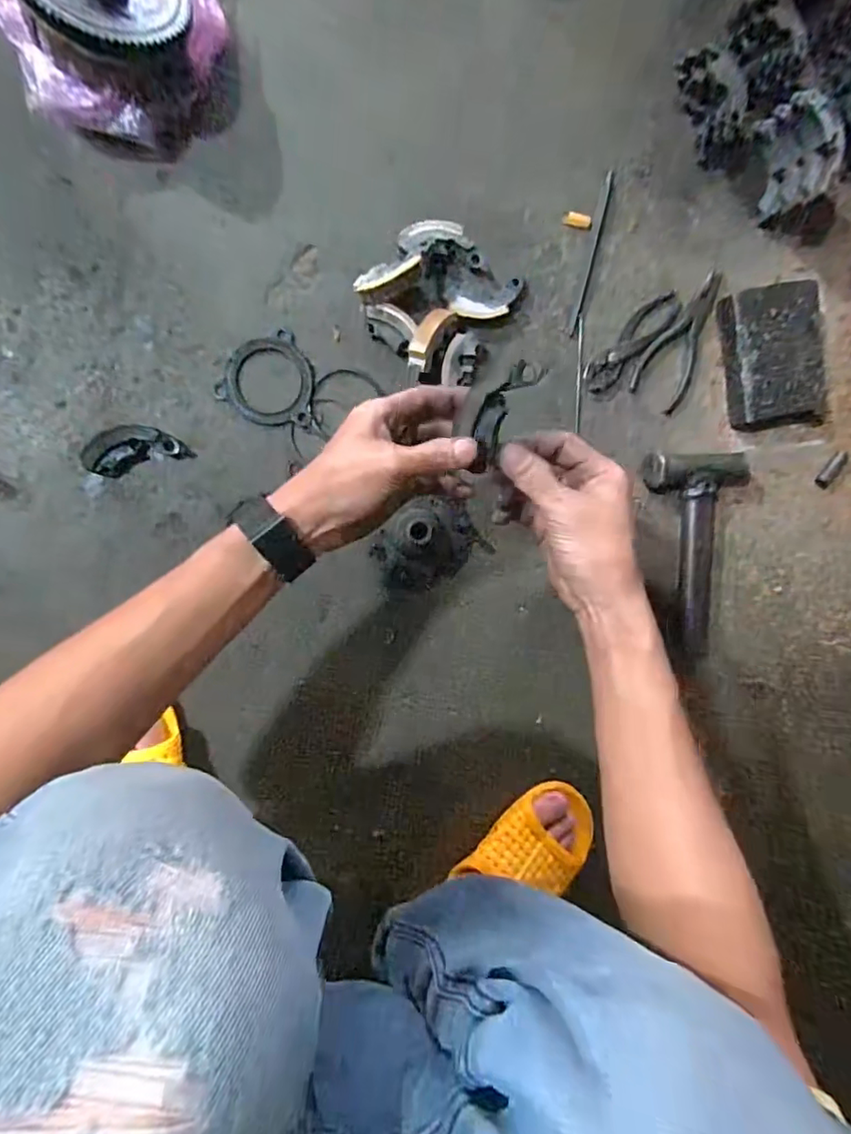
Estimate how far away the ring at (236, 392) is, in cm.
46.6
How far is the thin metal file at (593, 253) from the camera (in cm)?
50.6
